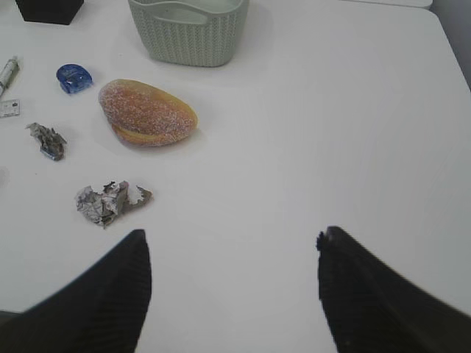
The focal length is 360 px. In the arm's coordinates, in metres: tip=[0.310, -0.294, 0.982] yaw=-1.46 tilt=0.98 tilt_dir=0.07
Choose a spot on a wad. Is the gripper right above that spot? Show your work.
Wad: at (107, 201)
Spot straight below the gripper: (215, 330)
Error right in the image ≈ -0.109 m
Error up in the image ≈ 0.118 m
Image right, in the arm's axes = (cos(yaw), sin(yaw)) = (cos(-1.46), sin(-1.46)) = (0.111, -0.994)
Image up, in the arm's axes = (-sin(yaw), cos(yaw)) = (0.994, 0.111)
Move = error right · image right + error up · image up = -0.109 · (0.111, -0.994) + 0.118 · (0.994, 0.111) = (0.105, 0.121) m
New position = tip + move = (0.310, -0.294) + (0.105, 0.121) = (0.415, -0.173) m
Length of the move = √(0.105² + 0.121²) = 0.160 m
Lined up (within 0.02 m)? 0.160 ≥ 0.02, so no
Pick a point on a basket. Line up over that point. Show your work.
Basket: at (188, 33)
Spot straight below the gripper: (215, 330)
Error right in the image ≈ -0.038 m
Error up in the image ≈ 0.336 m
Image right, in the arm's axes = (cos(yaw), sin(yaw)) = (cos(-1.46), sin(-1.46)) = (0.111, -0.994)
Image up, in the arm's axes = (-sin(yaw), cos(yaw)) = (0.994, 0.111)
Move = error right · image right + error up · image up = -0.038 · (0.111, -0.994) + 0.336 · (0.994, 0.111) = (0.330, 0.075) m
New position = tip + move = (0.310, -0.294) + (0.330, 0.075) = (0.640, -0.219) m
Length of the move = √(0.330² + 0.075²) = 0.338 m
Already lined up (within 0.02 m)? 0.338 ≥ 0.02, so no
